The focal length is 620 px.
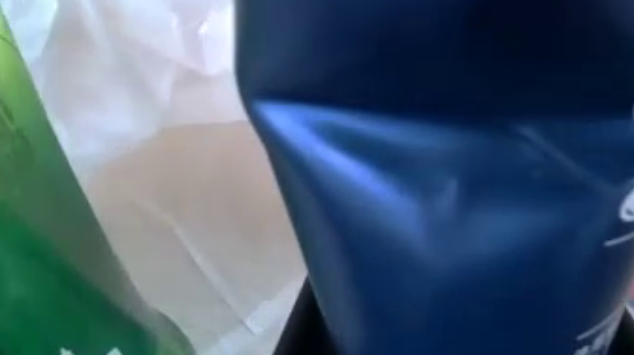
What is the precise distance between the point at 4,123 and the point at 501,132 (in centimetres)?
10.6

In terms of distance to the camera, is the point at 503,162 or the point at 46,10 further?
the point at 46,10

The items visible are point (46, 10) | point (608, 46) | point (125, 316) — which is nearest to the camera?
point (608, 46)

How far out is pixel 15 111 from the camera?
0.128 m

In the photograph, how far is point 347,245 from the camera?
0.178 ft

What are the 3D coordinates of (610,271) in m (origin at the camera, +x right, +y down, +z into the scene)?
(0.026, 0.008, 0.051)

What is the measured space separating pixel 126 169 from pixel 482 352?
23.0 cm

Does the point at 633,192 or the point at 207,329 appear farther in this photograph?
the point at 207,329

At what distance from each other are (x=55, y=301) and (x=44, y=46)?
117 millimetres

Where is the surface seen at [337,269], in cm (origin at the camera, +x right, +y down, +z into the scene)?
(0.2, 0.8, 5.6)

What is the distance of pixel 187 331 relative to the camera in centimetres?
22.6

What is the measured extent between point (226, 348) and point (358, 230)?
0.605 ft

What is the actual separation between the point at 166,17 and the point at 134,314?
11.7 centimetres

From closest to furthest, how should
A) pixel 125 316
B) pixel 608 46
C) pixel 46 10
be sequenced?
pixel 608 46 < pixel 125 316 < pixel 46 10

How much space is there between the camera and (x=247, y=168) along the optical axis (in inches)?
10.66

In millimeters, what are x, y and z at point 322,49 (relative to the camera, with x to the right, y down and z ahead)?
(1, -9, 47)

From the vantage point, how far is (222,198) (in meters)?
0.263

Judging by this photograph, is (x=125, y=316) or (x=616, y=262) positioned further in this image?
(x=125, y=316)

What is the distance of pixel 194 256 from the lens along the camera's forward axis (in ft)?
0.816

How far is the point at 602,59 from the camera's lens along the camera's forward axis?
0.142 ft

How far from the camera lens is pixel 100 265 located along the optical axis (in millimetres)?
156

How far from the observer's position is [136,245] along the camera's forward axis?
0.247m

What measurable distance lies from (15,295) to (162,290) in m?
0.106
